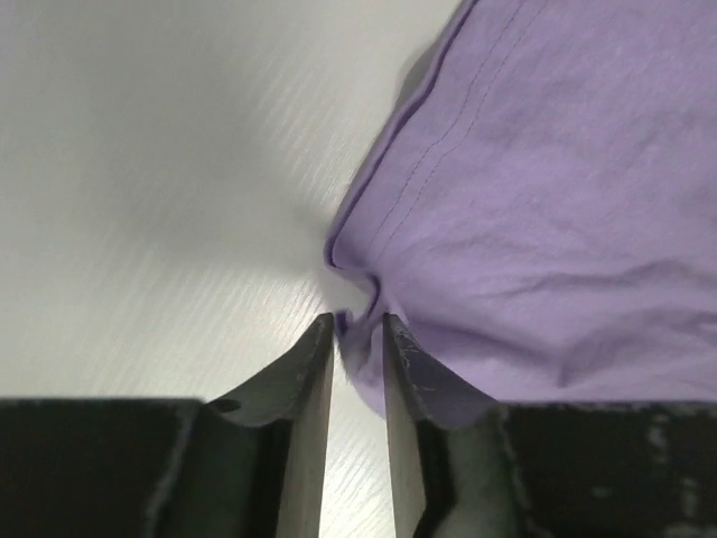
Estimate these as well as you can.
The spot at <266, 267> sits 6.4 inches from the camera.
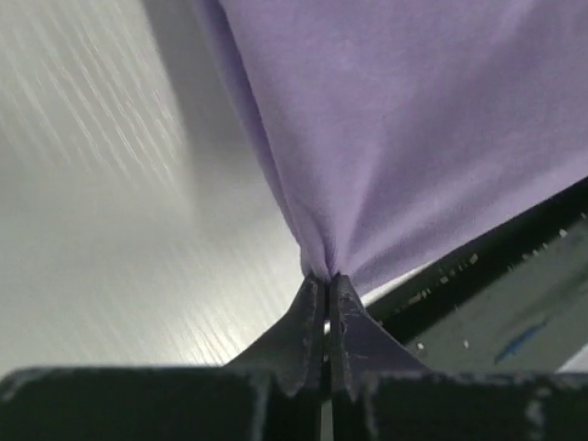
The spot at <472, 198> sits 7.1 inches from the camera.
